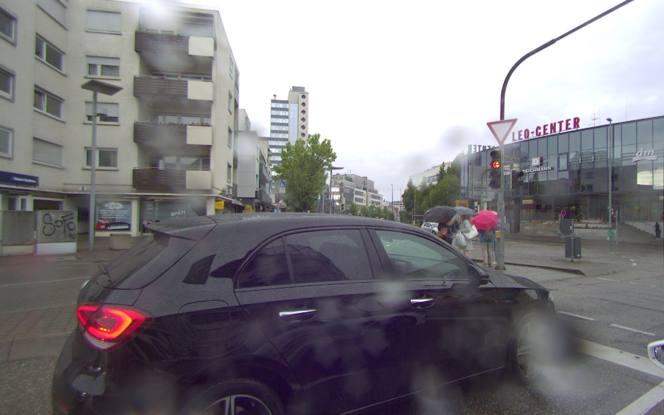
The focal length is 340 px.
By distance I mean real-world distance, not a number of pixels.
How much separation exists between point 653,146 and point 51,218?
47344 millimetres

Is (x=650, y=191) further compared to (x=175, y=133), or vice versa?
(x=650, y=191)

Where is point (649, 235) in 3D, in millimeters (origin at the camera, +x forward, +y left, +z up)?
(36646, -33884, -2646)

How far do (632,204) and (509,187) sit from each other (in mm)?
40911

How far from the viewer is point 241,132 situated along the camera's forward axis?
3211 centimetres

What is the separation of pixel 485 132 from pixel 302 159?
2253 centimetres

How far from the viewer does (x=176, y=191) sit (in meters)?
21.6

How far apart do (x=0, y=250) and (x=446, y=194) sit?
65.6 metres

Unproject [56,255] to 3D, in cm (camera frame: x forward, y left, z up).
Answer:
(1213, 989, -155)

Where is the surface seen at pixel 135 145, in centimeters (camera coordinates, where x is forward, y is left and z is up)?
(2152, 1260, 395)

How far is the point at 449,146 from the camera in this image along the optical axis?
1049 cm

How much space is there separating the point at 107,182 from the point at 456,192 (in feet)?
196

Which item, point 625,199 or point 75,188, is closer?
point 75,188

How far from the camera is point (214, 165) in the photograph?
22.7 m

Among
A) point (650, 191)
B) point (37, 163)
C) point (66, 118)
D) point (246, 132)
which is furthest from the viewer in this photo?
point (650, 191)

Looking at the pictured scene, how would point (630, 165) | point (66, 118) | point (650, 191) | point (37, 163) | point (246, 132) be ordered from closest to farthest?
point (37, 163), point (66, 118), point (246, 132), point (630, 165), point (650, 191)

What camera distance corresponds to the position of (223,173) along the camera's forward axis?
84.3 feet

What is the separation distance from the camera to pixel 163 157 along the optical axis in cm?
2651

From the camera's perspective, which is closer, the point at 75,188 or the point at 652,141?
the point at 75,188

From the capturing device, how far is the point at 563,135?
922 centimetres

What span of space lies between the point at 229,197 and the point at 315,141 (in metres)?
9.09

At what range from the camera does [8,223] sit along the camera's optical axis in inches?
443

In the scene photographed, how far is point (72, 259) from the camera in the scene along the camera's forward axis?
10.8 metres
